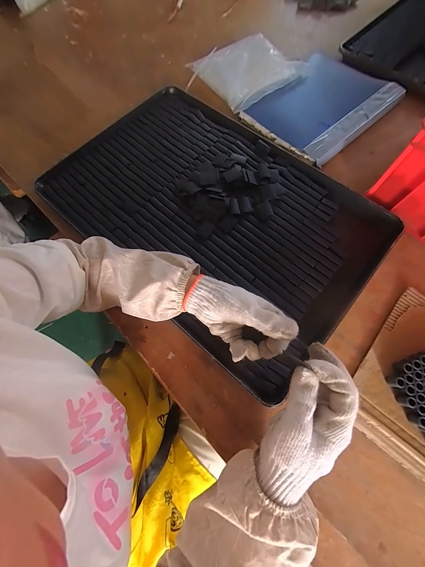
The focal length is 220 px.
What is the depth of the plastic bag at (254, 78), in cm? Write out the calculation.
Edges: (186, 65), (307, 67)
Real span ~ 29.2 cm
Span in pixels = sqrt((307 - 186)**2 + (67 - 65)**2) = 121 px
Depth = focal length * real span / span in pixels = 220 * 29.2 / 121 = 53.1 cm
